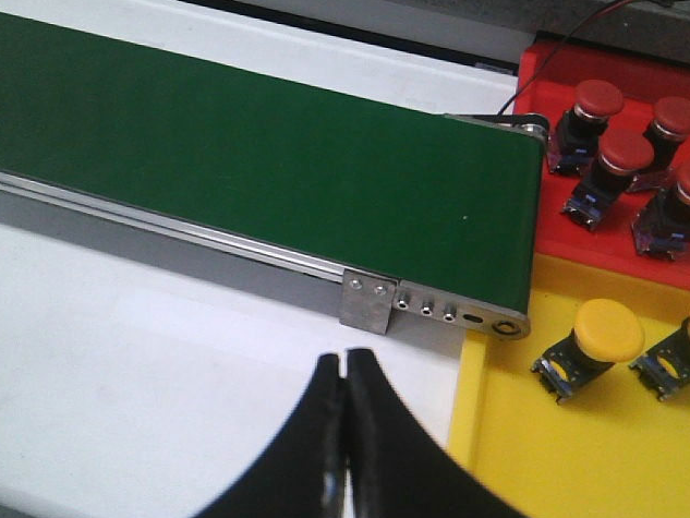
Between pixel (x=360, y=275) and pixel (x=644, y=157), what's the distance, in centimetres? Best guess: 22.1 centimetres.
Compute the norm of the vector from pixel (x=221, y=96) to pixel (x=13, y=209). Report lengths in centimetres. Around 18.7 centimetres, point to point.
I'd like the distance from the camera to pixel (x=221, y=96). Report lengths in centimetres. That's 39.8 centimetres.
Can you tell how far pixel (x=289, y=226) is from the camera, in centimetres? About 33.7 centimetres.
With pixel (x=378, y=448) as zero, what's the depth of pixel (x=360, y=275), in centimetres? The gap is 24.8 centimetres.
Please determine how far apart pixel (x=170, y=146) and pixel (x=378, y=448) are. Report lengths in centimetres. Close to 33.3 centimetres.
